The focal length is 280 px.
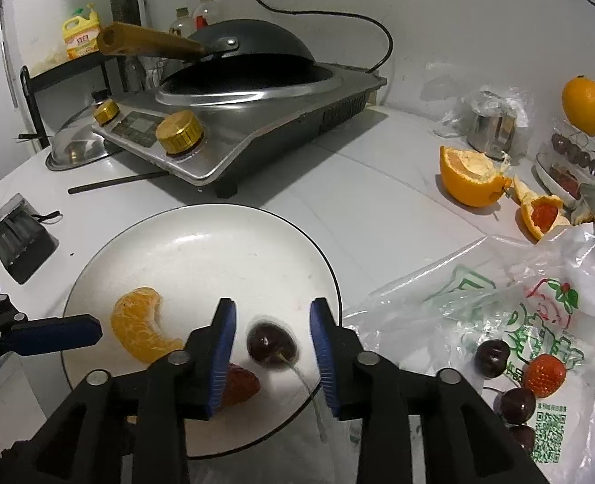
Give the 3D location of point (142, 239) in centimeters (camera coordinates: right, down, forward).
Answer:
(-12.5, -0.1, 20.0)

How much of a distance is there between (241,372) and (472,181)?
0.888 feet

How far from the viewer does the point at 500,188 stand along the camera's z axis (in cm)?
23.3

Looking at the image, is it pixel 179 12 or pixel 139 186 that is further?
pixel 179 12

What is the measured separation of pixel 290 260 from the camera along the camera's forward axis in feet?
0.640

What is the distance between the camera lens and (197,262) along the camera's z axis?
0.679 ft

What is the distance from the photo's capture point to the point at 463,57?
37.3cm

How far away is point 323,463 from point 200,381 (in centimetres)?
10.0

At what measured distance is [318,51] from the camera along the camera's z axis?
1.700 ft

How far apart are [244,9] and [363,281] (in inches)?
27.77

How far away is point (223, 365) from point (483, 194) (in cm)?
28.8

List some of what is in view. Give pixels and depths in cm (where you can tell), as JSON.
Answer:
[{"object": "cherry", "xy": [270, 342]}, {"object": "plate", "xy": [204, 253], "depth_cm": 21.2}, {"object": "cooker", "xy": [231, 118], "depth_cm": 24.2}, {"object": "white bench", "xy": [389, 190], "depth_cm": 29.7}]

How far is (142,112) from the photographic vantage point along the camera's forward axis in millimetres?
290

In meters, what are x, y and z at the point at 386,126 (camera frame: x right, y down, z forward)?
(0.159, -0.198, 0.438)

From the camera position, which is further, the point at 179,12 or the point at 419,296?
the point at 179,12

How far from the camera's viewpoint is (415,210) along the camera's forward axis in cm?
27.0

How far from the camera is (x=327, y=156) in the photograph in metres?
0.348

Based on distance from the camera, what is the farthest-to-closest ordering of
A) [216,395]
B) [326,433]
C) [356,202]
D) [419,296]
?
1. [356,202]
2. [419,296]
3. [326,433]
4. [216,395]
